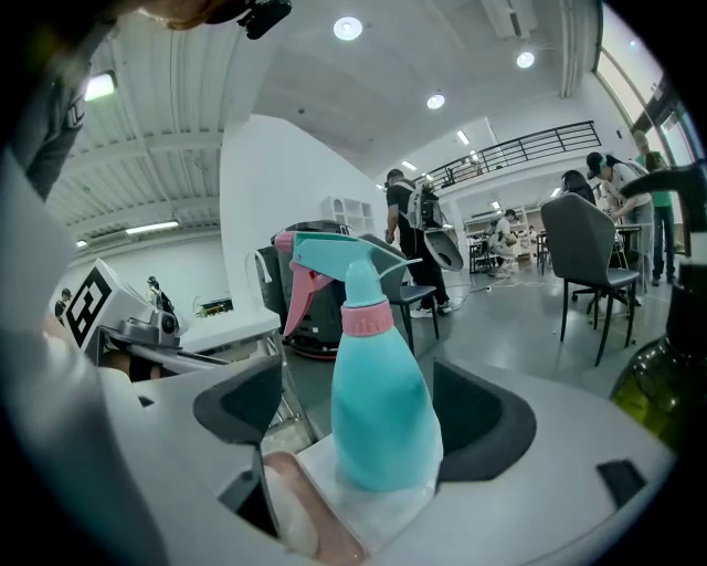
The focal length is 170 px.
Determine whether the bottle seen at column 382, row 410 is positioned farther from the camera than point column 305, row 169.
no
What's the camera depth reading for point column 399, row 404 (cm)?
9 cm
So how far away from us is point column 297, row 293 in this picture (cm)?
11 cm
Estimate the distance from the camera to point column 379, row 146. Report lengths in cm.
560 cm
Work out how far point column 318, row 126 is from the camera's viewpoint. Report lengths in cm.
440 cm
Along the viewing direction, how far away is point column 275, row 168 (cm)?
193 cm
Depth reading at point column 316, row 230 (cm)?
115 cm
